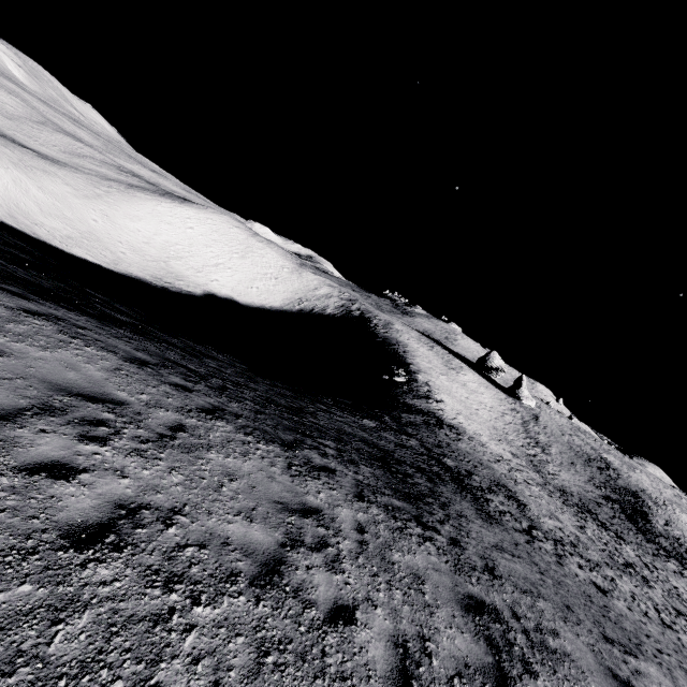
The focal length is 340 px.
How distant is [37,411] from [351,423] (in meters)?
13.7

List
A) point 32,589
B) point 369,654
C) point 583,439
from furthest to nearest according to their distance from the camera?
point 583,439 > point 369,654 > point 32,589

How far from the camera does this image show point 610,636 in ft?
32.6

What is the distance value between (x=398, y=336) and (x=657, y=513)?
173ft

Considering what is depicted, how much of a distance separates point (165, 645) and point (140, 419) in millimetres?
3731

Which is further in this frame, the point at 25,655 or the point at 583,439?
the point at 583,439

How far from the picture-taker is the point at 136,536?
13.0 feet

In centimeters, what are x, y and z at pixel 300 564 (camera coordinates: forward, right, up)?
(509, -64, -327)

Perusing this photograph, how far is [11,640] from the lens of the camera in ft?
8.54

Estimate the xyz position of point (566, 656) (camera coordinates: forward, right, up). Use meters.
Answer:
(7.25, 4.70, -6.60)

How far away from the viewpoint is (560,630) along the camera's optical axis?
821 cm

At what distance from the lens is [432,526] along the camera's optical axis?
30.9ft

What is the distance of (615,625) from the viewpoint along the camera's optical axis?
11.2 metres

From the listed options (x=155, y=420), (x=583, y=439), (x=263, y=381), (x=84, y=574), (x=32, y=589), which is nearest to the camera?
(x=32, y=589)

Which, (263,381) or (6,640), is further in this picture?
(263,381)

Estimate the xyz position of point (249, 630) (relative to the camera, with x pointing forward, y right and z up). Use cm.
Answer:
(374, -102, -312)

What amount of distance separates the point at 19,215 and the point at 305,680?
74583mm

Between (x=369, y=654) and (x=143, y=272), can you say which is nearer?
(x=369, y=654)

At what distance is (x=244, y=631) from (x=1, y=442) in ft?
11.6

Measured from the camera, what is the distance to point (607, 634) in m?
9.84

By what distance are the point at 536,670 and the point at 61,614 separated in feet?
24.8

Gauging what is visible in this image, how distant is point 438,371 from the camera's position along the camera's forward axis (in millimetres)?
67938

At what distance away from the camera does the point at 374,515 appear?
7.86 metres
